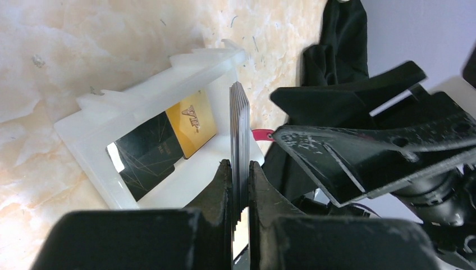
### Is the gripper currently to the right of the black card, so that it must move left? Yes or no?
Yes.

